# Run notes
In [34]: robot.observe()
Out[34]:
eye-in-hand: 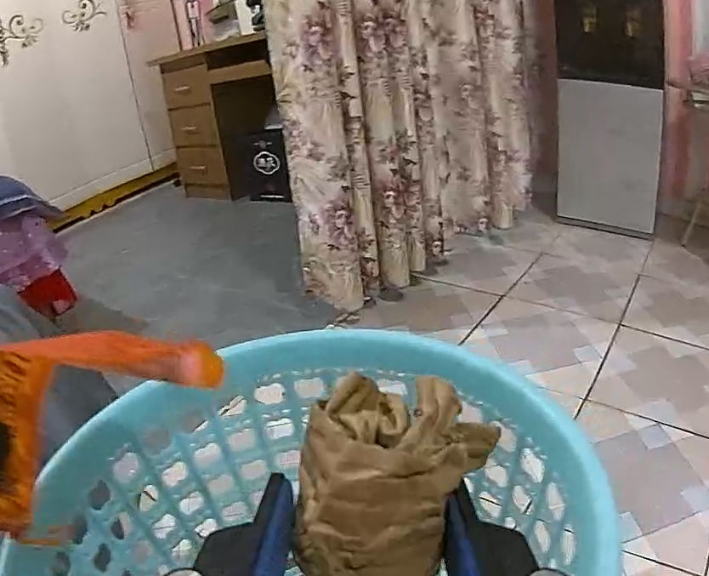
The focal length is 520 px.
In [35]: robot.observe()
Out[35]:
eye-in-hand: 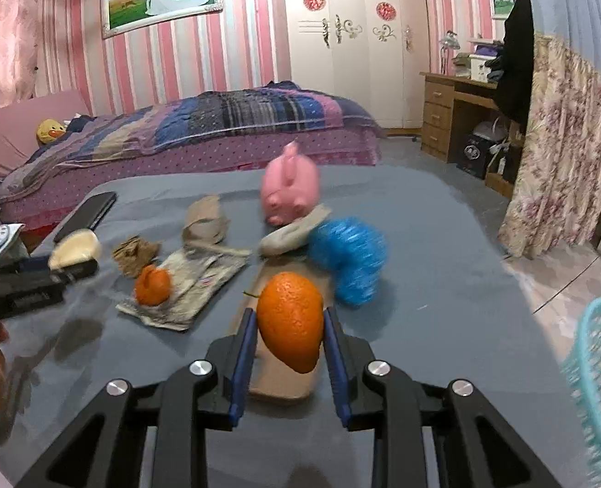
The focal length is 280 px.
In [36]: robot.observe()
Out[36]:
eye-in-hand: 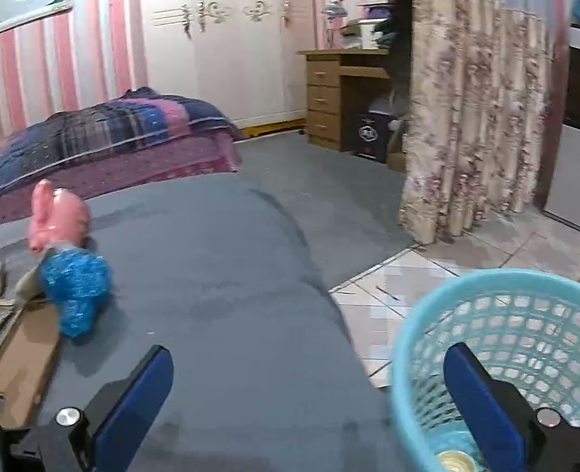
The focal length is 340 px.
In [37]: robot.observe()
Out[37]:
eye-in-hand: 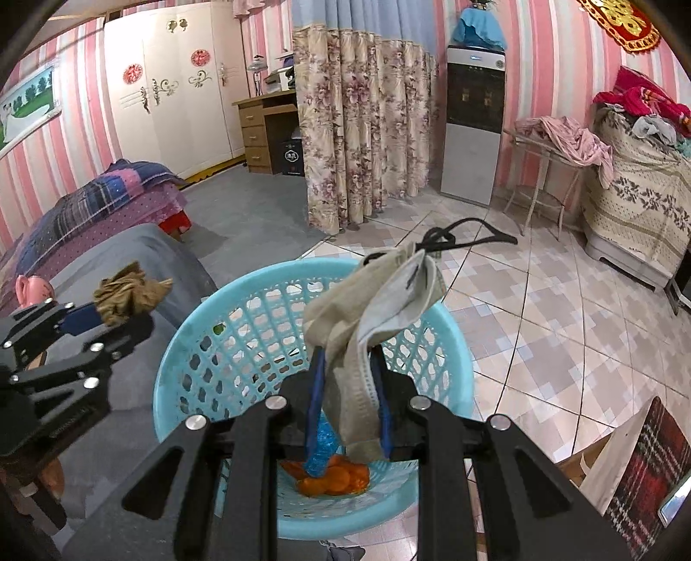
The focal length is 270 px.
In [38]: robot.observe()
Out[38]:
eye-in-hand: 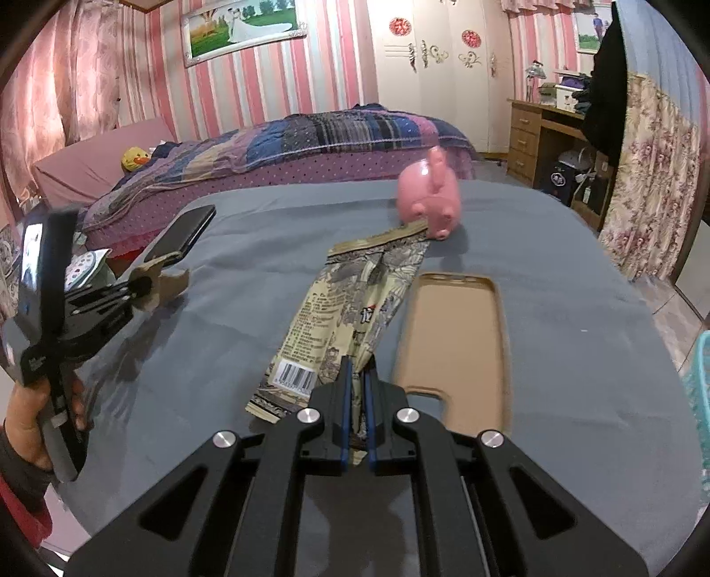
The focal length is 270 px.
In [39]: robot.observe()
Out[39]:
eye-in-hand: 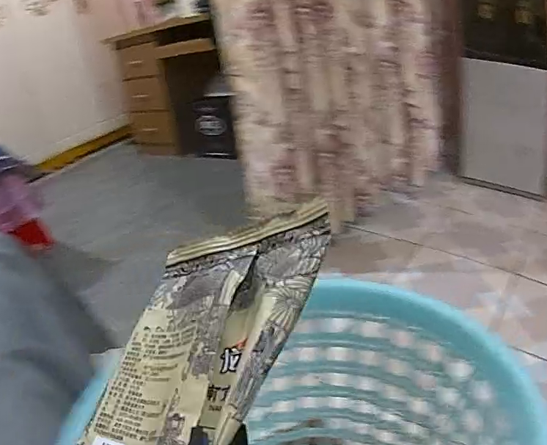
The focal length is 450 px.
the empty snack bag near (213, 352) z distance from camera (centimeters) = 13
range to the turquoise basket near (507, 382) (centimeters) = 21
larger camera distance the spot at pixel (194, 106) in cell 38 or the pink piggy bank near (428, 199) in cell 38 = spot at pixel (194, 106) in cell 38
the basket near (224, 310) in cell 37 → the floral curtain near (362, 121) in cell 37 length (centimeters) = 104
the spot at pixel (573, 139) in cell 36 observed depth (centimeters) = 117
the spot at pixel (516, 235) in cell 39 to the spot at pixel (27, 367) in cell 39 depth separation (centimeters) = 104
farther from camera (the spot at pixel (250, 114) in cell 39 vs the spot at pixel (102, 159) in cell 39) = spot at pixel (102, 159) in cell 39
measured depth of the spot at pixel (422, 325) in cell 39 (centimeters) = 27
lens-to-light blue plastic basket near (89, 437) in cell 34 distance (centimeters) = 23
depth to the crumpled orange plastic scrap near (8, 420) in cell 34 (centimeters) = 14
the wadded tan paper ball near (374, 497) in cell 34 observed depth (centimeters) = 10
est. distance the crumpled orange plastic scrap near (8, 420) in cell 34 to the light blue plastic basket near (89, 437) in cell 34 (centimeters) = 10
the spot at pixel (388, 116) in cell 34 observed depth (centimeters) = 113
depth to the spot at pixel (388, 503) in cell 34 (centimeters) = 10
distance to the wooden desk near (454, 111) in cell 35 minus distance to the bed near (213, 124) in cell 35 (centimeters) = 72
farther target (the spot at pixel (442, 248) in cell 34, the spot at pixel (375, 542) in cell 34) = spot at pixel (442, 248) in cell 34
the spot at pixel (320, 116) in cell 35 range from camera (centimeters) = 116
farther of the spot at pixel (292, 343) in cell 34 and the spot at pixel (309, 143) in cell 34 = spot at pixel (309, 143) in cell 34
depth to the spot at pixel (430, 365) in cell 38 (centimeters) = 17
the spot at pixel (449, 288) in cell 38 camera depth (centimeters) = 23
